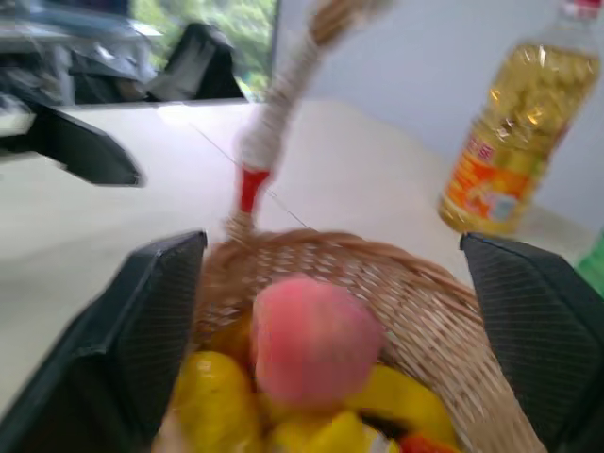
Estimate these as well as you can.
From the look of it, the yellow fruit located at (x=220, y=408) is 6.9 in from the camera.
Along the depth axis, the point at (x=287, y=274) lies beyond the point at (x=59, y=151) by 1.8 in.
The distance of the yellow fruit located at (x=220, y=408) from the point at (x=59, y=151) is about 6.2 in.
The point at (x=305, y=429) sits 7.2 in from the camera.
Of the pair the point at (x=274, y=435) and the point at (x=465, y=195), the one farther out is the point at (x=465, y=195).
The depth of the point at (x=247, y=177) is 7.1 in.
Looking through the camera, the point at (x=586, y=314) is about 2.4 in away.
